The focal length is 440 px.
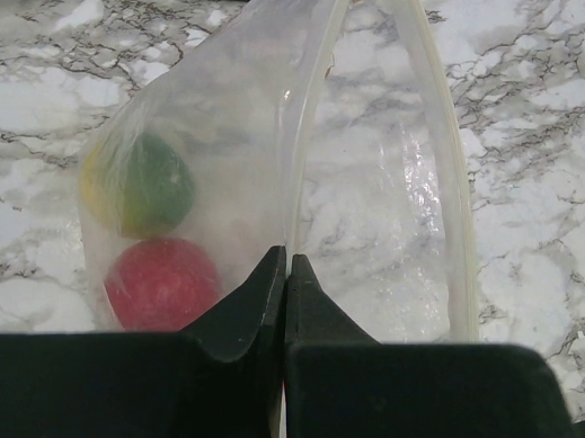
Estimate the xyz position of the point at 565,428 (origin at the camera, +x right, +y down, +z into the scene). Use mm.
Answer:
(18, 14, 29)

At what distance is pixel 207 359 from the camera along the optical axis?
41 millimetres

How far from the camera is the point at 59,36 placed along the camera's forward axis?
33.9 cm

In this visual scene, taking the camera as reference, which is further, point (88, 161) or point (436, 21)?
point (436, 21)

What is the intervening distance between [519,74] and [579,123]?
7.5 centimetres

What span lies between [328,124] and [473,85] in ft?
0.461

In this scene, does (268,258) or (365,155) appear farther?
(365,155)

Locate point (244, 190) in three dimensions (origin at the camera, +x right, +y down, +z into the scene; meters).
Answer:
(-0.037, -0.022, 0.342)

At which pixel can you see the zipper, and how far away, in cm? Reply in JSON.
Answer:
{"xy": [428, 69], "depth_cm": 38.0}

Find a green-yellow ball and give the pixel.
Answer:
[142,184]

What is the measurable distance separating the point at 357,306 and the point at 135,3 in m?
0.301

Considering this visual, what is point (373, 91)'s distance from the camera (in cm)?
37.2

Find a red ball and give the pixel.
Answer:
(161, 279)

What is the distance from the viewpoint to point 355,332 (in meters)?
0.079

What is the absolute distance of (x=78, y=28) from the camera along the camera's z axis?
1.119 ft

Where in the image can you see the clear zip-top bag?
(280,159)

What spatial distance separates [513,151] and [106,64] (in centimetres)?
35.1

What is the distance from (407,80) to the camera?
378 mm

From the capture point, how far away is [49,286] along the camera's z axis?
0.327m

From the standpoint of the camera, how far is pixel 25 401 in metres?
0.030

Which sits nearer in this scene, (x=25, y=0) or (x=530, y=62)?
(x=25, y=0)
